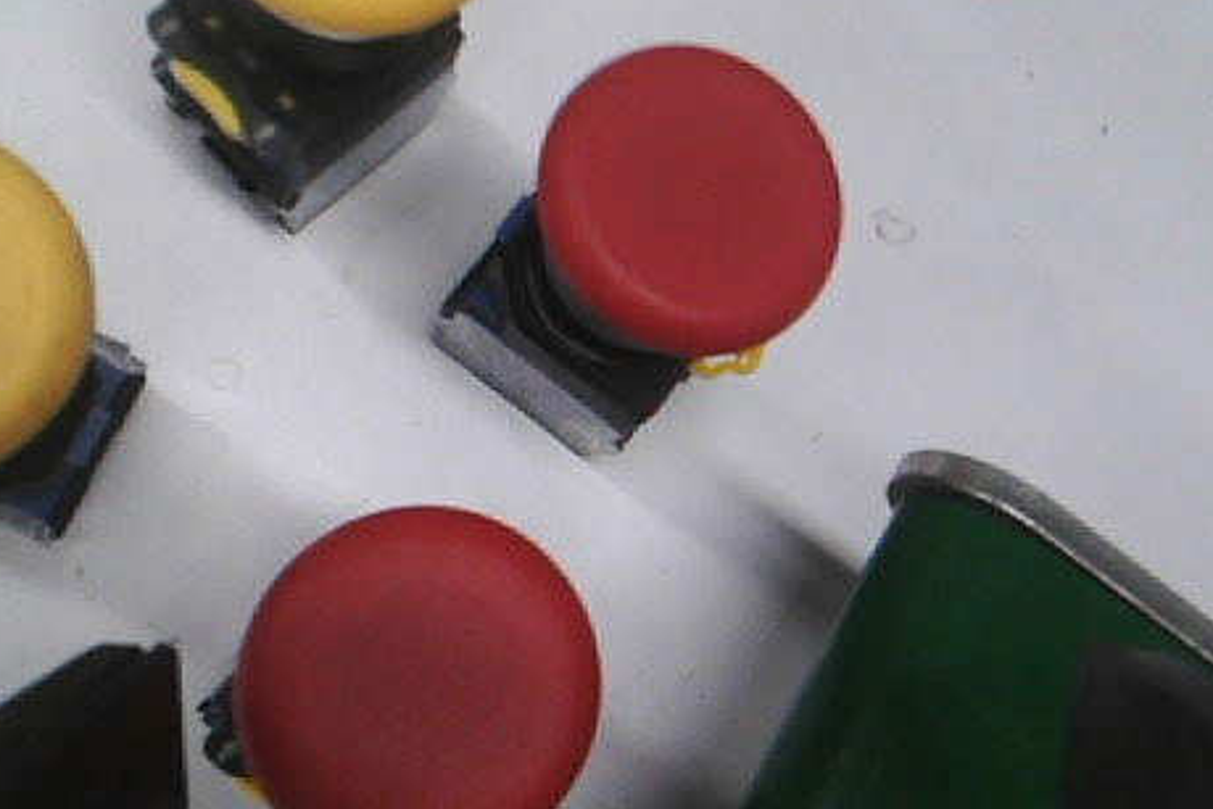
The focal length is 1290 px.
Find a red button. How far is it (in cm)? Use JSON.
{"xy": [417, 686], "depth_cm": 13.6}
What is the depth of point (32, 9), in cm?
20.7
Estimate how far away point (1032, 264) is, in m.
0.26
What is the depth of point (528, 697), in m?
0.14
